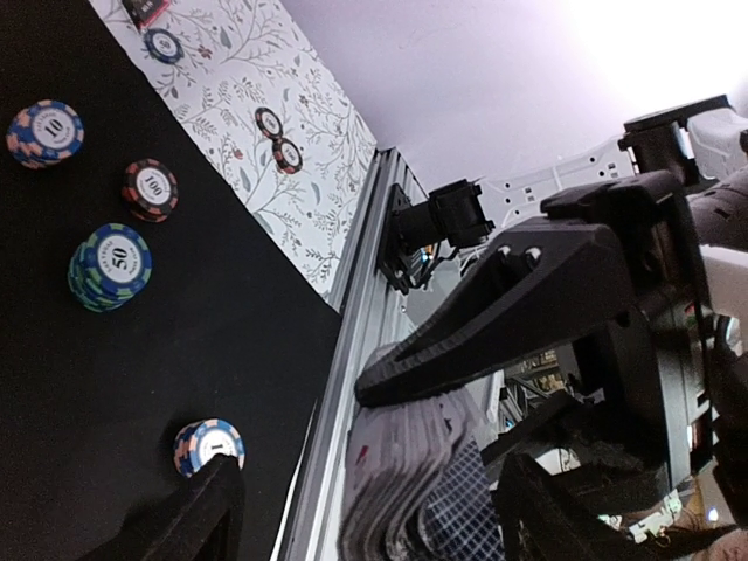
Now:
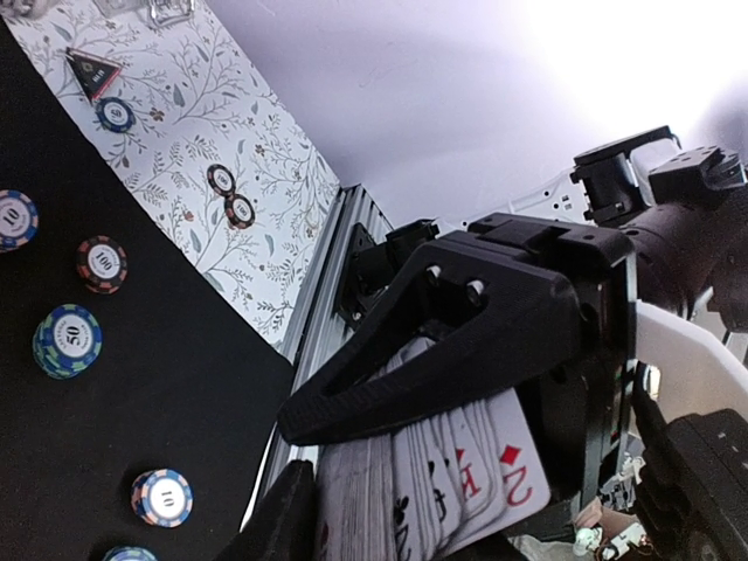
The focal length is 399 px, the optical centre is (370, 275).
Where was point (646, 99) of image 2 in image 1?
[680, 77]
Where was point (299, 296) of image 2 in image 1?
[344, 249]
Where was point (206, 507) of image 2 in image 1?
[257, 466]
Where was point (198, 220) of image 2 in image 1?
[247, 159]
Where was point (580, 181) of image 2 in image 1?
[628, 149]
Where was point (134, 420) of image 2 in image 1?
[180, 363]
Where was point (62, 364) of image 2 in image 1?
[106, 289]
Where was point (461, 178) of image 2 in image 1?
[497, 144]
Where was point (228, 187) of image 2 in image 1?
[276, 131]
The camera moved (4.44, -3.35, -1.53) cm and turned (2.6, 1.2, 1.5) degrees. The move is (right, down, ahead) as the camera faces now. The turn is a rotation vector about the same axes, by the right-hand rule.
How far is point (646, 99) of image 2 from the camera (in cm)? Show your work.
In image 1: (680, 77)
Lens distortion: too large to triangulate
Depth ≈ 54.8 cm
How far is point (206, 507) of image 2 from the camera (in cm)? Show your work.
In image 1: (257, 466)
Lens distortion: too large to triangulate
Depth ≈ 25.0 cm
